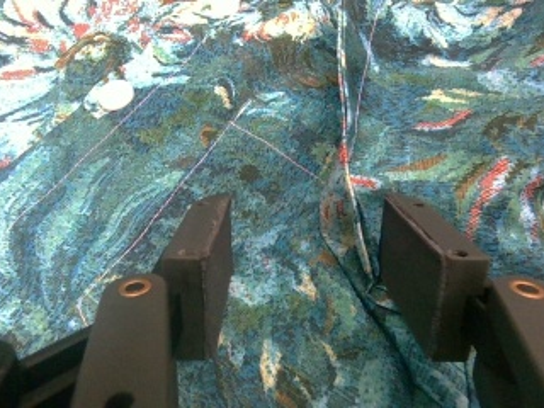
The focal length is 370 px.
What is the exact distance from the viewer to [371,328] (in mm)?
85

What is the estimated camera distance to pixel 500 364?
0.061 m

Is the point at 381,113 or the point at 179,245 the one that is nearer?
the point at 179,245

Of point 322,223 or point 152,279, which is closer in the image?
point 152,279

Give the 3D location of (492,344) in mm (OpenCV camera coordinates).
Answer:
(38, 24, 63)

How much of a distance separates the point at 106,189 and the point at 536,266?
111mm

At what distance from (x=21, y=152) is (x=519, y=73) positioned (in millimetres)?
154

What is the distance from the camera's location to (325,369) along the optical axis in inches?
3.25

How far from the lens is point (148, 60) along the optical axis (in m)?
0.132

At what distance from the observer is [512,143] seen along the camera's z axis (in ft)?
0.323

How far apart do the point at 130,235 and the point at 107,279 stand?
0.48 inches

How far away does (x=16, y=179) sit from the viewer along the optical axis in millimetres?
103

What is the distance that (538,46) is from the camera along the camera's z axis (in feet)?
0.384

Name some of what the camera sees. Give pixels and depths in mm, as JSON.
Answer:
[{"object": "fabric", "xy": [170, 128], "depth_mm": 115}]

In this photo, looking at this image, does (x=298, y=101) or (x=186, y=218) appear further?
(x=298, y=101)

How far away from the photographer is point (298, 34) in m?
0.138

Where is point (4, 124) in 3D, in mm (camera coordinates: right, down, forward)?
(-84, -25, 116)

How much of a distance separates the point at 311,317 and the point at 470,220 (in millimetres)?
46
